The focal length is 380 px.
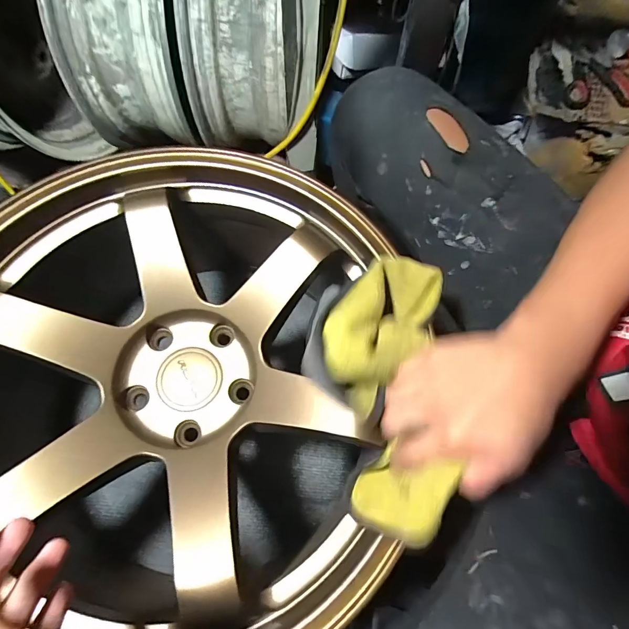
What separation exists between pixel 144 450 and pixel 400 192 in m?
0.37

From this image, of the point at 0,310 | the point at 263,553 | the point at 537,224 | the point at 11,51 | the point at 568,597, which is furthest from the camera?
the point at 11,51

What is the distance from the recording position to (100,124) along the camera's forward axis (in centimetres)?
67.3

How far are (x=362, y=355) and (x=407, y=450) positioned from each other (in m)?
0.08

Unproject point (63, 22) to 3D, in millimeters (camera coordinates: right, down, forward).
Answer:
(-368, -427, 553)

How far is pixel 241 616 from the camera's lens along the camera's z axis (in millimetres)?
288

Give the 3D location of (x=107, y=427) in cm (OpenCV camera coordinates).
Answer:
(-19.4, 10.6, 35.4)

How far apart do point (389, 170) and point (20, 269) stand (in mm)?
402

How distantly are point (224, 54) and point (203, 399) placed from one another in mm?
523

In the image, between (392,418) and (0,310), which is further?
(0,310)

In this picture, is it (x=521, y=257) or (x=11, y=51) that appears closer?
(x=521, y=257)

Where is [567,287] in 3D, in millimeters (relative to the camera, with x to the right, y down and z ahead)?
(190, -20, 285)

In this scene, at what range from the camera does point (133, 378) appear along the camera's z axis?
15.63 inches

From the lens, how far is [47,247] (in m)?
0.41

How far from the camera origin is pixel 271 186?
0.43 metres

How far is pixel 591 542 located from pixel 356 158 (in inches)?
16.24

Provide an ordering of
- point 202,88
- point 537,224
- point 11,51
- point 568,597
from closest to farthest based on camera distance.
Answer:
1. point 568,597
2. point 537,224
3. point 202,88
4. point 11,51

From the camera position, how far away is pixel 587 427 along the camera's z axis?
34.6cm

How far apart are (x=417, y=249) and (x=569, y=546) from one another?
0.31 m

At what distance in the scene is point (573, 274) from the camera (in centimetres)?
28.6

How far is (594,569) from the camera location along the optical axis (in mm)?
290

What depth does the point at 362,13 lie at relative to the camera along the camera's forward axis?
2.207 ft
